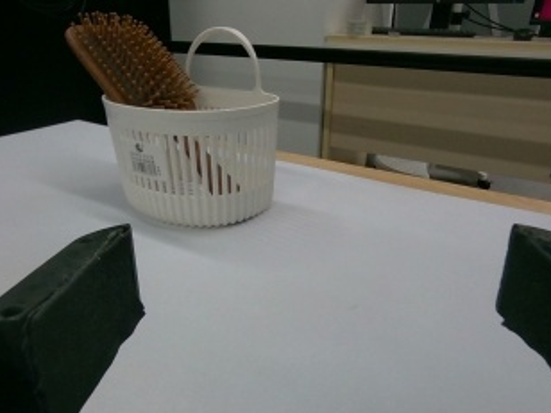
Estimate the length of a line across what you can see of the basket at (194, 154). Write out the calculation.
True size ≈ 14.1 cm
Edges: (116, 150), (278, 112)
Size in the image = √((278 - 116)² + (150 - 112)²) = 166 px
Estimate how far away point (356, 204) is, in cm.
38.5
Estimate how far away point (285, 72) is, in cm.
153.8
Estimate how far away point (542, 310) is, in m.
0.080
